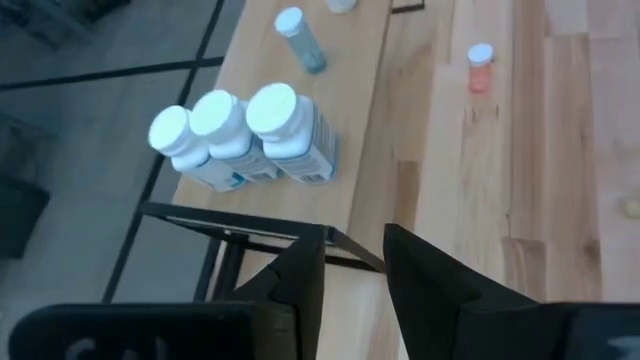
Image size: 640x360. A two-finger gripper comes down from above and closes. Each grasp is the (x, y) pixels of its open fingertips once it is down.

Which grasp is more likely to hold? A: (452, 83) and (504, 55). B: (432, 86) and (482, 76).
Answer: A

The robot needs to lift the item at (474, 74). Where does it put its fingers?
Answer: [[459, 72], [501, 69]]

